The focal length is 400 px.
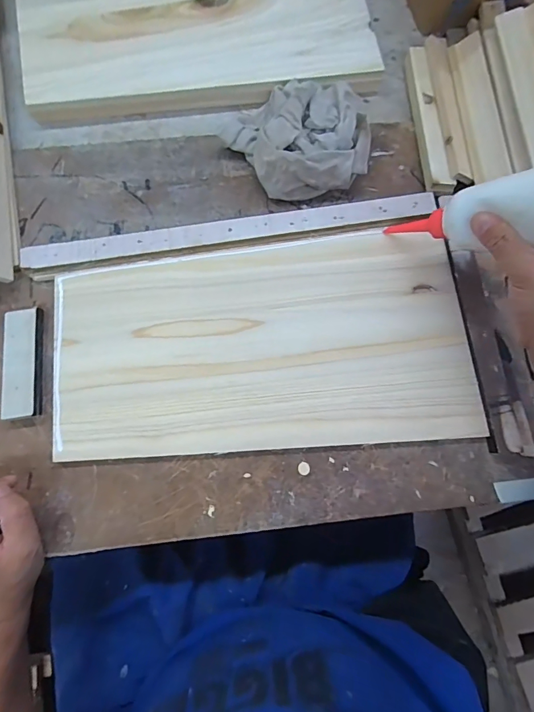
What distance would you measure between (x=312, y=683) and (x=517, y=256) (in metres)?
0.397

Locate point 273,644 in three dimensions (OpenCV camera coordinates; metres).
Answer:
(0.006, 0.273, 0.375)

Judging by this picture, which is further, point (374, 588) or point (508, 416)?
point (374, 588)

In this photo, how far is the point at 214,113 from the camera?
50.1 centimetres

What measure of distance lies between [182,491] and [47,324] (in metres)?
0.224

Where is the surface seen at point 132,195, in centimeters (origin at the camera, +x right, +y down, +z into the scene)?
(-15.6, -18.6, 45.9)

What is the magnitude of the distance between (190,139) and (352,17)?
255 mm

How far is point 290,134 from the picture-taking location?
0.425 m

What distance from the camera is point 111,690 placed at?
16.66 inches

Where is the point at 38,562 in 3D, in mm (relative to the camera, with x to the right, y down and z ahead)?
(-206, 186, 358)

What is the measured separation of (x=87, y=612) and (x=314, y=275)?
0.475 m

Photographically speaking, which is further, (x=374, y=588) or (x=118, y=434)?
(x=374, y=588)

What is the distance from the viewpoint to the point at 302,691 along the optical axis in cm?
32.9

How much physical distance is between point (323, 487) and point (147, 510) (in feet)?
0.565

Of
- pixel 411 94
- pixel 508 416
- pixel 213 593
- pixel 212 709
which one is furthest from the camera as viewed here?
pixel 411 94

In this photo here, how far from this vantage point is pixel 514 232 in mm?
331

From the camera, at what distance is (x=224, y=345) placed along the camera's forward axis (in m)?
0.414

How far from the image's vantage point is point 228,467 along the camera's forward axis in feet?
1.290

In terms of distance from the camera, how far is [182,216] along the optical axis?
45.6 centimetres

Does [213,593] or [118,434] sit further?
[213,593]

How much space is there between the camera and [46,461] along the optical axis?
15.48 inches

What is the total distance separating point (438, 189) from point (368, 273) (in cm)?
13.0

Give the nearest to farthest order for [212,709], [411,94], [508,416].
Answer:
1. [212,709]
2. [508,416]
3. [411,94]
